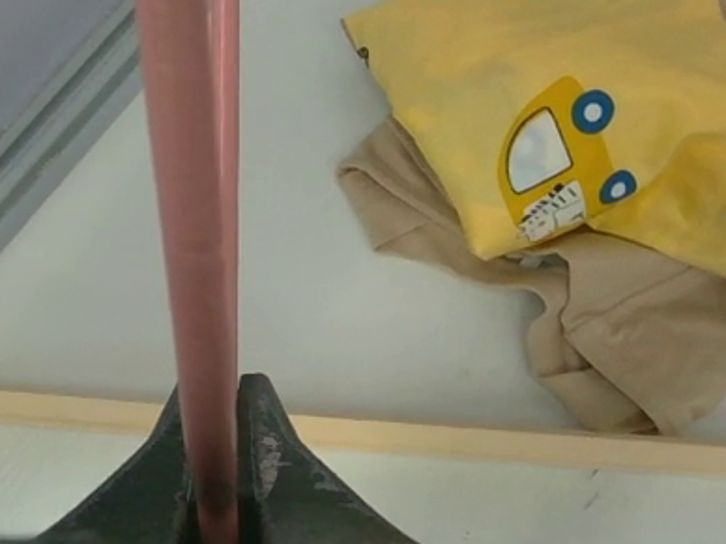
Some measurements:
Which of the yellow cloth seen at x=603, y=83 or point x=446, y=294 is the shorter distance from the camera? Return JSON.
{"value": "yellow cloth seen at x=603, y=83"}

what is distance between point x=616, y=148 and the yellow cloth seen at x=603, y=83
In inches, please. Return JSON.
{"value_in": 1.2}

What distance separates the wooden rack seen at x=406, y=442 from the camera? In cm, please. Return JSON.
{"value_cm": 40.1}

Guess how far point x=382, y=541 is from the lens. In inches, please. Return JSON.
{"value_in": 2.9}

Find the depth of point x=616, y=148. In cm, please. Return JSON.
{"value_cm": 38.9}

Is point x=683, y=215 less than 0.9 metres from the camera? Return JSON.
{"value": true}

